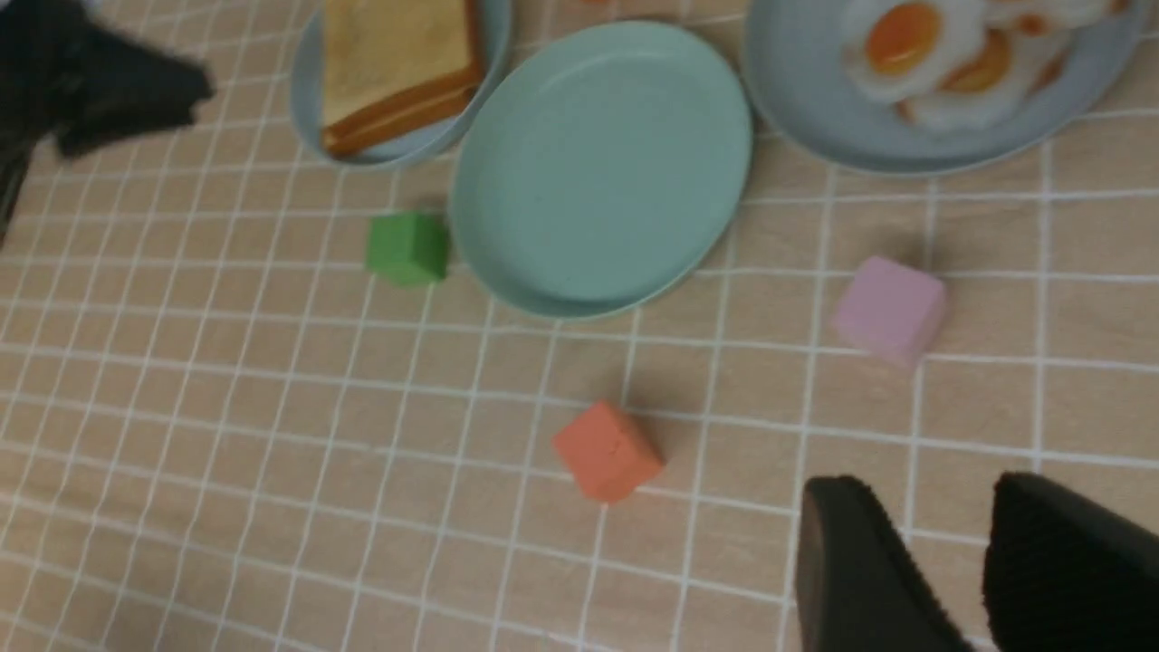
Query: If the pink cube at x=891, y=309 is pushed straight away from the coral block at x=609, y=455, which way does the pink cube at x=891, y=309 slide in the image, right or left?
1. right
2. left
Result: 1.
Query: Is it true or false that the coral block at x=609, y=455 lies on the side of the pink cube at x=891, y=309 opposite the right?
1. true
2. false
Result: 1.
